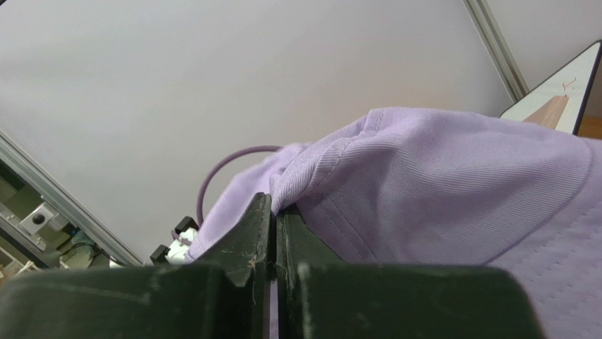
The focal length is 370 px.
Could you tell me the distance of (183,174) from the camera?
2.750 ft

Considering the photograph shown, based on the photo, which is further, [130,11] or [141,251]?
[141,251]

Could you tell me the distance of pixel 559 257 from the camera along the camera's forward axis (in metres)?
0.148

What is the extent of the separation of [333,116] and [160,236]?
1.668ft

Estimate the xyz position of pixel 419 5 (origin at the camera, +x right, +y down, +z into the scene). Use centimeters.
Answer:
(27.6, -38.3, 85.7)

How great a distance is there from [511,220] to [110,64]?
2.597 ft

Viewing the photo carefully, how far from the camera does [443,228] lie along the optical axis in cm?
15.1

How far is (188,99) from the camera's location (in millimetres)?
791

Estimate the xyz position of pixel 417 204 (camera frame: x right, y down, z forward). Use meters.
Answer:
(0.045, 0.014, 0.147)

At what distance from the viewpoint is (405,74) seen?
901 mm

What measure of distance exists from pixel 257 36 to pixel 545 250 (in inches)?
29.14

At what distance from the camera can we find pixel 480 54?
0.934 m

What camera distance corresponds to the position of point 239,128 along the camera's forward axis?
2.753ft

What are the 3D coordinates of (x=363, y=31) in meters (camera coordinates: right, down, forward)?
(0.143, -0.319, 0.843)

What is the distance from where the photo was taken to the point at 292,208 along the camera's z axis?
0.124 meters

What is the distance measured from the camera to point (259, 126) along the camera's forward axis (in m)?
0.849

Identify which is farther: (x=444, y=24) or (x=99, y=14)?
(x=444, y=24)

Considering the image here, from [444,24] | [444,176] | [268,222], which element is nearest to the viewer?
[268,222]

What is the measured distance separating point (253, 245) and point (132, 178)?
815mm

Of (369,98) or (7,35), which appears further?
(369,98)

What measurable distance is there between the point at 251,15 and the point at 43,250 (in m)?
0.653

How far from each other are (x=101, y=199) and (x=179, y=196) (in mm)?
175

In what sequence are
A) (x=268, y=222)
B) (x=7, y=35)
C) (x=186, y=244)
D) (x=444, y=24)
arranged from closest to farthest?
(x=268, y=222)
(x=186, y=244)
(x=7, y=35)
(x=444, y=24)
